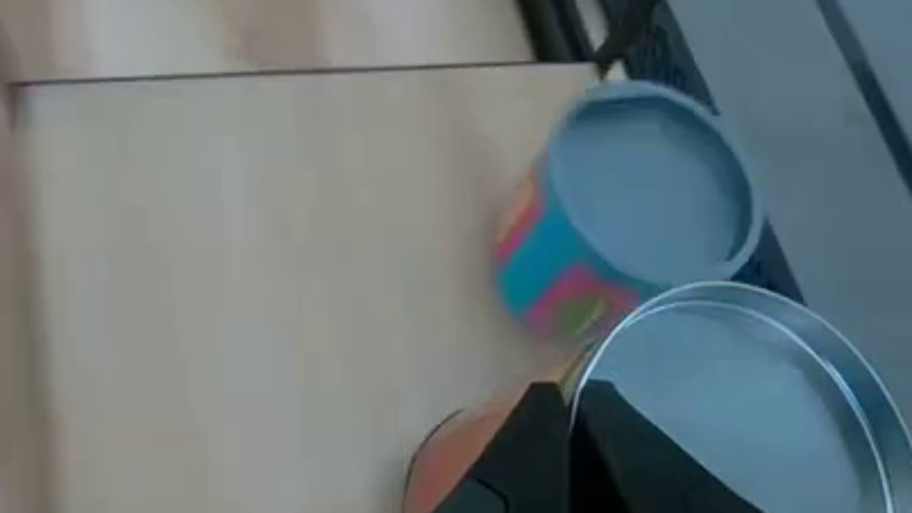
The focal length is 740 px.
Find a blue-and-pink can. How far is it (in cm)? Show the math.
Location: (634, 209)
Opposite edges: (498, 246), (737, 153)
Size in the image = sqrt((737 - 498)^2 + (246 - 153)^2) = 256 px
Real size: about 7.0 cm
Distance = focal length * real size / size in the image = 740 * 7.0 / 256 = 20.2 cm
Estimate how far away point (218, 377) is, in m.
0.188
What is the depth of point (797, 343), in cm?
13.3
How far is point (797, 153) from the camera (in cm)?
141.1
